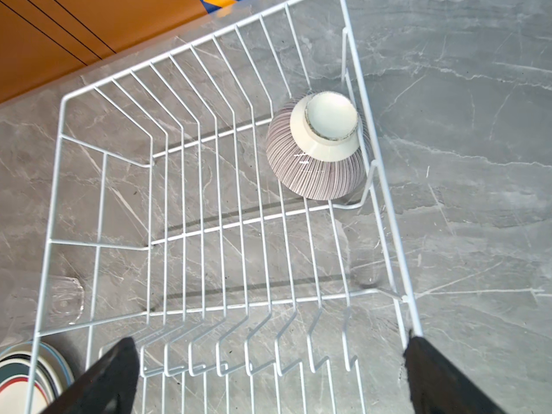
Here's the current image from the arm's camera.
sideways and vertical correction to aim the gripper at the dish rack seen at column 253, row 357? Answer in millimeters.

left: 16 mm, down: 203 mm

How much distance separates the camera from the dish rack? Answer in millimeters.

around 309 mm

